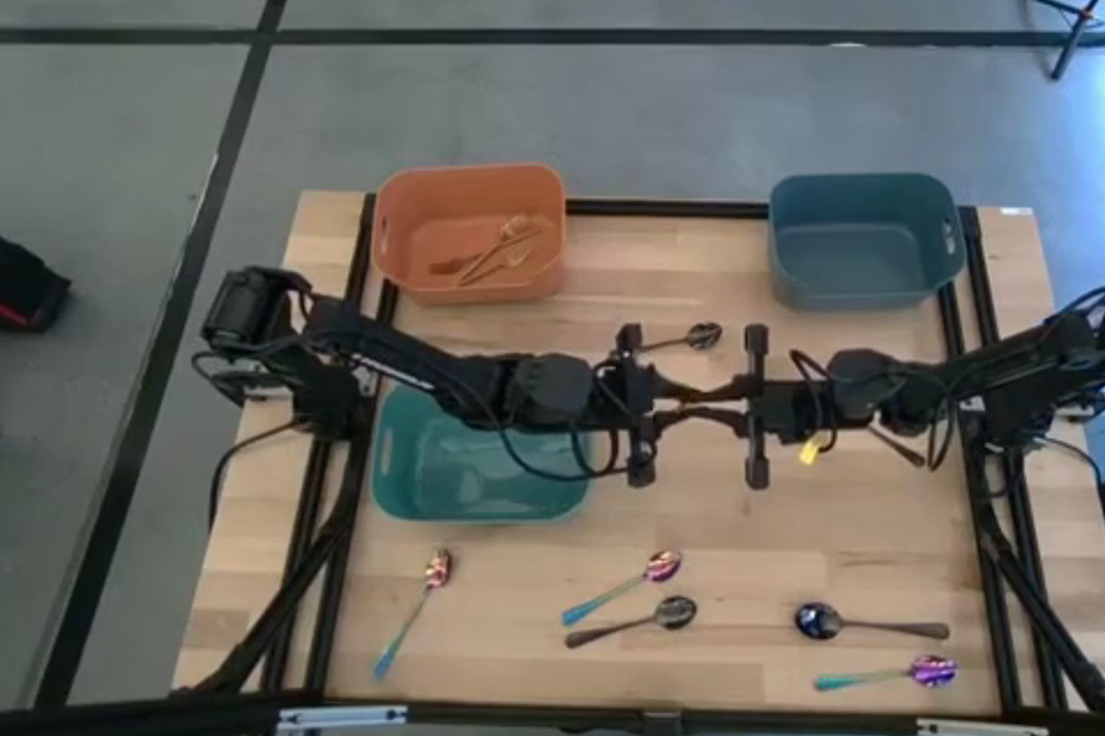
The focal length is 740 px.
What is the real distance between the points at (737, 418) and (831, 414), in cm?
10.3
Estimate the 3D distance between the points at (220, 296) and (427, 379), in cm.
20.3
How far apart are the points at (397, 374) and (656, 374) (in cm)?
27.5
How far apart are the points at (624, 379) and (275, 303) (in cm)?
34.7
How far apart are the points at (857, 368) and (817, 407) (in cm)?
8.2
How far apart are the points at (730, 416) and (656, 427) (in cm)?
8.3
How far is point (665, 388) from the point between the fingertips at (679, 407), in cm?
2.7
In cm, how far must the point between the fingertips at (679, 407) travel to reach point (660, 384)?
3.3
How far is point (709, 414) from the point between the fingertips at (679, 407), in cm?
3.5
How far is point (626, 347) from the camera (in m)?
0.834
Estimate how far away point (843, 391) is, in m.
0.733
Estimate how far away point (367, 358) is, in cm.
70.5
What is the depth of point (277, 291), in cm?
70.8
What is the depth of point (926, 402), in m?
0.782
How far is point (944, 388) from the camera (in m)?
0.774
